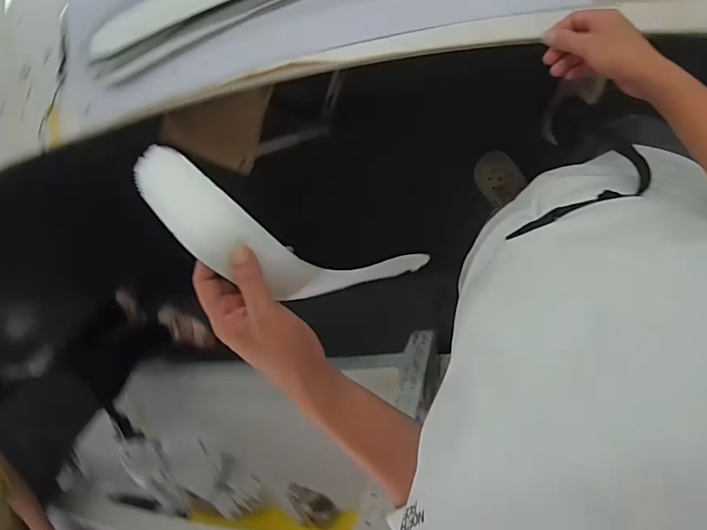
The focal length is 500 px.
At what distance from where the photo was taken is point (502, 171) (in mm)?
1187

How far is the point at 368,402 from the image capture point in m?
0.433

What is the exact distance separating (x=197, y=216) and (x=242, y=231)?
4.1 cm

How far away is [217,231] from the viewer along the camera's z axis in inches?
15.26

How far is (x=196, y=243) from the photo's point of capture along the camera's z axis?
389 mm

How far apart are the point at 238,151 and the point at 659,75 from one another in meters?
0.774

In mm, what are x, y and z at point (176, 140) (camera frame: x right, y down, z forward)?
(-391, -246, 991)

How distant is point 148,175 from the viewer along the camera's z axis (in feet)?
1.409

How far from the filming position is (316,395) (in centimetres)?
40.0

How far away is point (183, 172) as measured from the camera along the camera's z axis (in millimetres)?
417

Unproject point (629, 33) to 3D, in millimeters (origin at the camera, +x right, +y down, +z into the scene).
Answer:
(247, -221, 378)

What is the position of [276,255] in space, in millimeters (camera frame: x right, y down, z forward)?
(-63, -7, 405)

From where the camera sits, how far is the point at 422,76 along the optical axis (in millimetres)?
2300

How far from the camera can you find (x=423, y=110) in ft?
7.643
